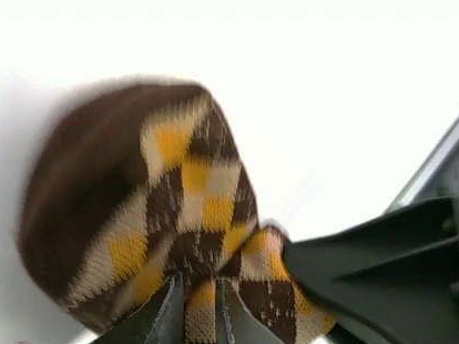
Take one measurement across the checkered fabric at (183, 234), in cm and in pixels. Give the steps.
Actual size ≈ 8.0 cm
Edge pixels: (80, 320), (249, 181)
Size in pixels = sqrt((249 - 80)^2 + (320 - 181)^2) = 219 px
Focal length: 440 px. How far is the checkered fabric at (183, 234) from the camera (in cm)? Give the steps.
Depth = focal length * actual size / size in pixels = 440 * 8.0 / 219 = 16.1 cm
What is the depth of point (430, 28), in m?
0.295
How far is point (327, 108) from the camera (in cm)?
22.6
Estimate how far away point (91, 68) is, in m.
0.125
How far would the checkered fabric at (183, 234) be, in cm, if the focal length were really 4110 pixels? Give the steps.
Depth = focal length * actual size / size in pixels = 4110 * 8.0 / 219 = 150.1 cm
